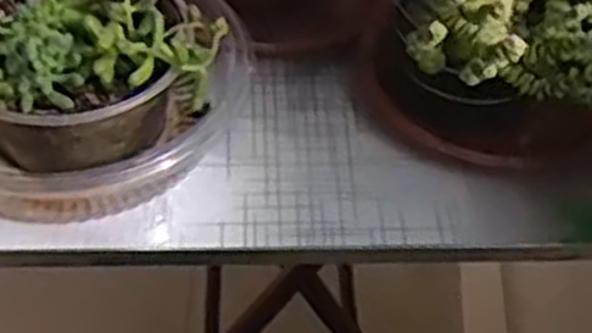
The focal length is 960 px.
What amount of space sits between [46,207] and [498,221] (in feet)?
1.00

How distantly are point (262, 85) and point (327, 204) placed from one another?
0.12 metres

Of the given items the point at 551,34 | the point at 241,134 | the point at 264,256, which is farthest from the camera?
the point at 241,134

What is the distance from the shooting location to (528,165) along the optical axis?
0.69 m

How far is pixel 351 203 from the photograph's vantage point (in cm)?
66.3

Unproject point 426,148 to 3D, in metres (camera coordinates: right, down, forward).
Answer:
(0.095, -0.013, 0.696)

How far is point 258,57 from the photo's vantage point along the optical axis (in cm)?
74.1

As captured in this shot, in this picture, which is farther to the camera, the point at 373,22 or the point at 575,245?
the point at 373,22

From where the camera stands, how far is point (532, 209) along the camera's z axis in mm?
670

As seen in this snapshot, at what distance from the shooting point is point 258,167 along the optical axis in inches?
27.05

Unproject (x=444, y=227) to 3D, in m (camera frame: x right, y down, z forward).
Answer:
(0.100, 0.041, 0.649)

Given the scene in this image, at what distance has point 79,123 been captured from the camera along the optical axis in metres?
0.61

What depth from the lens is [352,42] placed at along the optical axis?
753 millimetres

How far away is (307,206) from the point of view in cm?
66.3

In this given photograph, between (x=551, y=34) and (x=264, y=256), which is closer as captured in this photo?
(x=551, y=34)

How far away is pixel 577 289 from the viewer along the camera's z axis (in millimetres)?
889

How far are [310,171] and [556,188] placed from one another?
0.578 feet

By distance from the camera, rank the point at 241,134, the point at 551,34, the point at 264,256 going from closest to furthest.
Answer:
1. the point at 551,34
2. the point at 264,256
3. the point at 241,134

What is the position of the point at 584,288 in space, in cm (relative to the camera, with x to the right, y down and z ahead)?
(26.7, 11.3, 88.4)

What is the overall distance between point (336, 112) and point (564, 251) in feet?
0.64

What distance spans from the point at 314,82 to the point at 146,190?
6.73 inches

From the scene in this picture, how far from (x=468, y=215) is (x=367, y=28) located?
183 millimetres

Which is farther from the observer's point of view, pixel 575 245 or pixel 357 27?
pixel 357 27
